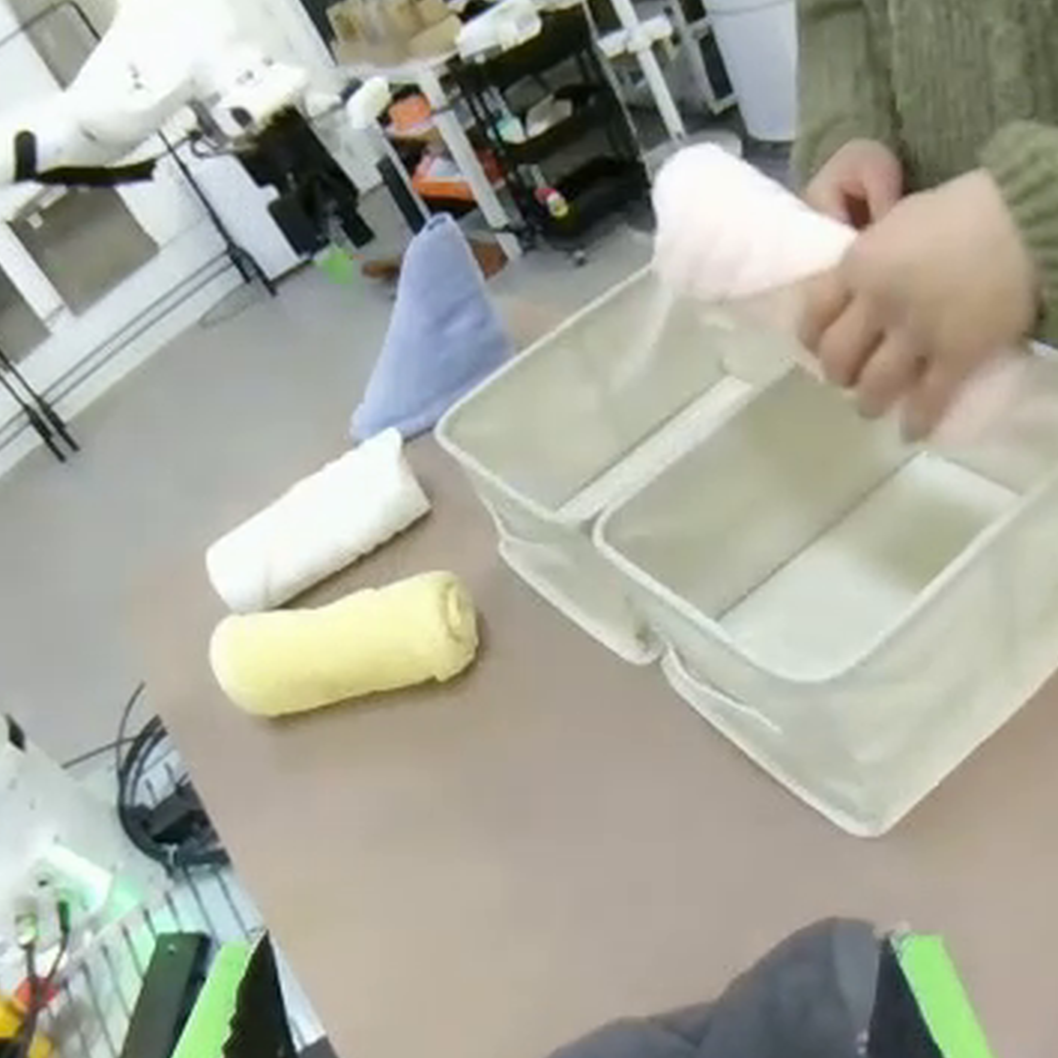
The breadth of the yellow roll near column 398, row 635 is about 2.8 in.
